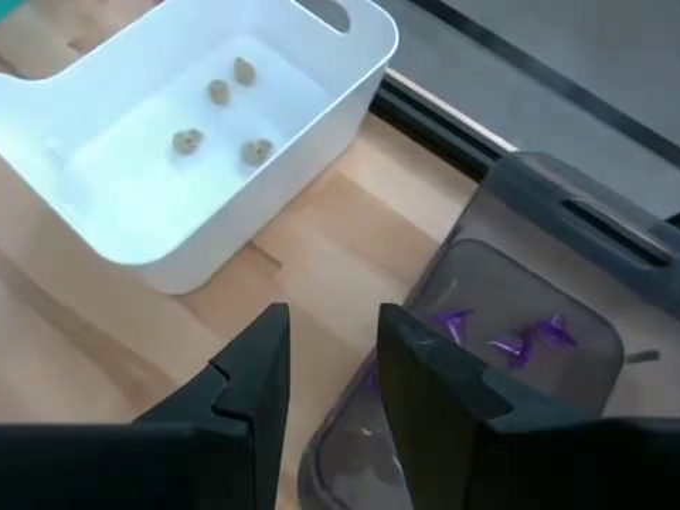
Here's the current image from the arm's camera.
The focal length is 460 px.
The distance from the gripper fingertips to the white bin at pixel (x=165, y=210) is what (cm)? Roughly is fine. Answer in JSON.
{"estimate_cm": 20}
